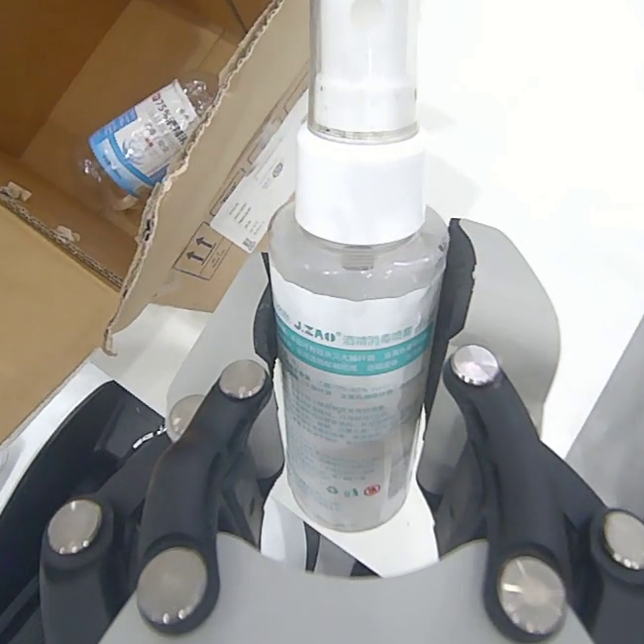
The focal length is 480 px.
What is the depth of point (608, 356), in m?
0.368
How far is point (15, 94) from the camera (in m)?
0.435
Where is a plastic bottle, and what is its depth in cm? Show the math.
Pixel: (356, 248)
Edges: (270, 231), (445, 254)
Apparent span = √((445 − 270)² + (254 − 231)²) = 177 px
Actual span ≈ 3.7 cm
Distance from the camera = focal length × actual span ÷ apparent span = 480 × 3.7 ÷ 177 = 10.0 cm
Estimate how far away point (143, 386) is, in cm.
42.8
